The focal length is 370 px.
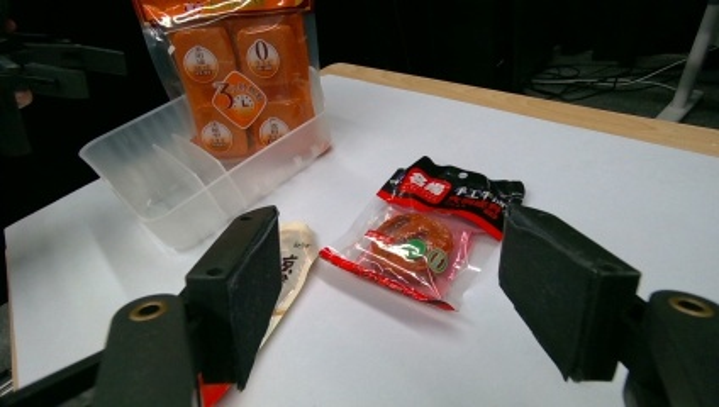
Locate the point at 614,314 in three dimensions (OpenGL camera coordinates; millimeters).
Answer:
(46, -20, -66)

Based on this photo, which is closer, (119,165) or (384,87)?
(119,165)

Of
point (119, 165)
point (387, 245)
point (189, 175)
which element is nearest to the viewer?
point (387, 245)

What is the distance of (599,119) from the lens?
15.72 inches

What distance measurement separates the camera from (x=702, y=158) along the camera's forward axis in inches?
11.99

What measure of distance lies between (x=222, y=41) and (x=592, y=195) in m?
0.379

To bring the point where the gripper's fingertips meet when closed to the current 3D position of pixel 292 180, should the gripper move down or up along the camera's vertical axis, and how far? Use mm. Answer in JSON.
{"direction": "up", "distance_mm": 32}

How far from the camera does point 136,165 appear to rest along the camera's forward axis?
415mm

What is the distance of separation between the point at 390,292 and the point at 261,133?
24.6cm

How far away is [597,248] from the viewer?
0.234ft

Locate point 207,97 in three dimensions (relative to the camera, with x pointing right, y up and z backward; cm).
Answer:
(-16.7, 11.7, -40.6)

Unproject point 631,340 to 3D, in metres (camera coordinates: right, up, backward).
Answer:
(0.047, -0.024, -0.063)

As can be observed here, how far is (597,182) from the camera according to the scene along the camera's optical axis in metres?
0.309

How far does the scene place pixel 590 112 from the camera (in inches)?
16.29

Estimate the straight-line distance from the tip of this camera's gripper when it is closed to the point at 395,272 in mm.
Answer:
159

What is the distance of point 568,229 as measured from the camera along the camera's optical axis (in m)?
0.080

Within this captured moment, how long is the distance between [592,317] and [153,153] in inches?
18.05

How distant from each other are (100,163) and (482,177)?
15.23 inches

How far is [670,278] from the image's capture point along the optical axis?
9.14 inches

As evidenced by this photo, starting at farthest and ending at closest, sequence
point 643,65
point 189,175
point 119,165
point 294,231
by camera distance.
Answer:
point 643,65 > point 119,165 > point 189,175 > point 294,231

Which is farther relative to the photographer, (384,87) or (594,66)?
(594,66)

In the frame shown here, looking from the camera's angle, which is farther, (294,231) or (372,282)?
(294,231)

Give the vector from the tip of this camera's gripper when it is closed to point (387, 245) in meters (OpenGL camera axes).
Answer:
(0.013, -0.025, -0.165)

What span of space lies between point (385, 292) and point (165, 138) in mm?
321

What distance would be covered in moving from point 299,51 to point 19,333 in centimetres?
36.8

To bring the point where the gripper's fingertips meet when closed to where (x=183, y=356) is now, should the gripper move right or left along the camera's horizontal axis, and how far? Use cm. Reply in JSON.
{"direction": "left", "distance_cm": 3.4}

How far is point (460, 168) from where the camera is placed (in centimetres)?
34.3
